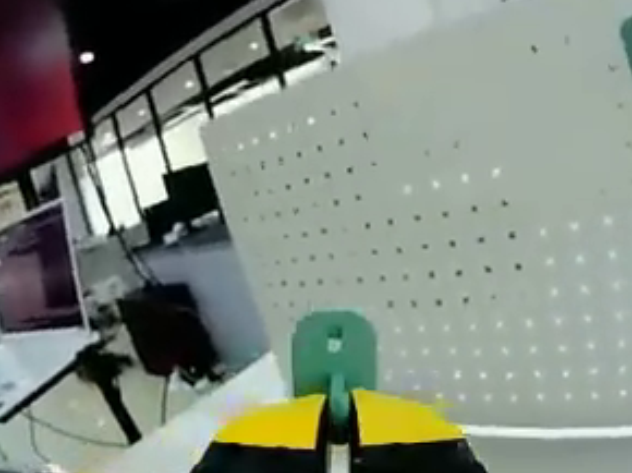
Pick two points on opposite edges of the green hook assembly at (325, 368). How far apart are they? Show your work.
Physical span: about 2.5 cm
Edge pixels: (290, 368), (378, 368)
Span in pixels = 378 - 290 = 88 px
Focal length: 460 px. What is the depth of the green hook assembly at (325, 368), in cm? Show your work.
Depth = focal length * physical span / span in pixels = 460 * 2.5 / 88 = 13.1 cm
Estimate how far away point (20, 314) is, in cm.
74.1
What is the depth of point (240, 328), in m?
2.378
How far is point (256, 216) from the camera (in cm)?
49.8
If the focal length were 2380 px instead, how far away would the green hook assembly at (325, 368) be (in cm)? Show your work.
Depth = focal length * physical span / span in pixels = 2380 * 2.5 / 88 = 67.6 cm
